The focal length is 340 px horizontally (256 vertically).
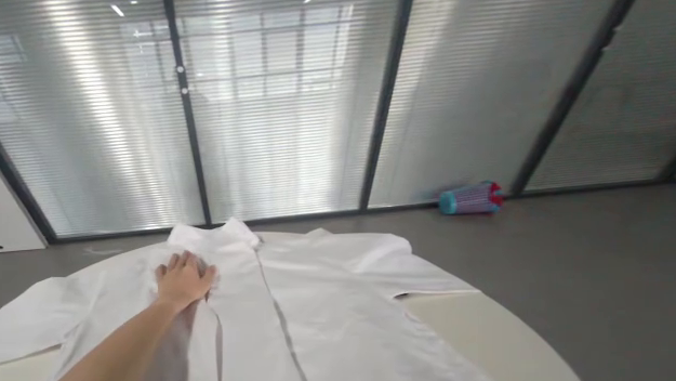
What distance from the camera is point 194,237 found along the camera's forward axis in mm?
656

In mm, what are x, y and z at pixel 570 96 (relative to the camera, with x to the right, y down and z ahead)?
(1387, -705, 3103)

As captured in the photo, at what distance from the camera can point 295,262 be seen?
0.614 m

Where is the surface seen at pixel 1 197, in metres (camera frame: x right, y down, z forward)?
(-1.931, -0.031, 1.617)

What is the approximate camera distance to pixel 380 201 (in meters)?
2.575

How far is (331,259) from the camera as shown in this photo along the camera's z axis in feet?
2.062

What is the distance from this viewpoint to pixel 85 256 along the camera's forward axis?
68.20 inches

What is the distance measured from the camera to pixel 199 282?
488 mm

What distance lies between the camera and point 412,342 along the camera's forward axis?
0.446 m

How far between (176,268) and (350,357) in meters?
0.311

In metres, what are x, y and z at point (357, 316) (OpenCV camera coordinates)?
(0.036, 0.233, 0.485)

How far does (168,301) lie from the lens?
0.395 metres

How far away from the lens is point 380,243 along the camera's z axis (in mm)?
691
